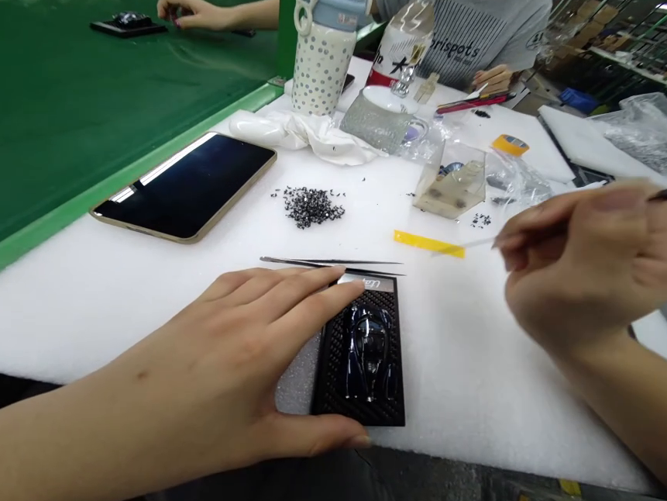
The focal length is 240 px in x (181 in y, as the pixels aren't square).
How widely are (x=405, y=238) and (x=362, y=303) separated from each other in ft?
0.369

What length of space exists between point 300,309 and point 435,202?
0.225m

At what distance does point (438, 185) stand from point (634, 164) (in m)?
0.782

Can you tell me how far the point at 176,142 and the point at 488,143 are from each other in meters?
0.522

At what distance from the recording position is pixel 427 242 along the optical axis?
253mm

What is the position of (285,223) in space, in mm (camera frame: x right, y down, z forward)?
(-43, -33, 222)

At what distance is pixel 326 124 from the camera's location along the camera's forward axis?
30.6 cm

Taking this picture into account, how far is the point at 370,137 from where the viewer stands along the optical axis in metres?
0.325

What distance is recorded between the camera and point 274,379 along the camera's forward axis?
118 millimetres

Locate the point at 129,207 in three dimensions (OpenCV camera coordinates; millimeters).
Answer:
(-916, -257, 1091)

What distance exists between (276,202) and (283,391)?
0.644 ft

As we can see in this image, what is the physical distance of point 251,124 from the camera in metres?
0.275

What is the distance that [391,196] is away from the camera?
0.282m

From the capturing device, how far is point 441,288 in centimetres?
21.9

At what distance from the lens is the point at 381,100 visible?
0.944 feet

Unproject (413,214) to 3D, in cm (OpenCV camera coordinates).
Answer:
(9.3, -5.5, 27.6)

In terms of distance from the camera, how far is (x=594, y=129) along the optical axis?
66.5 cm
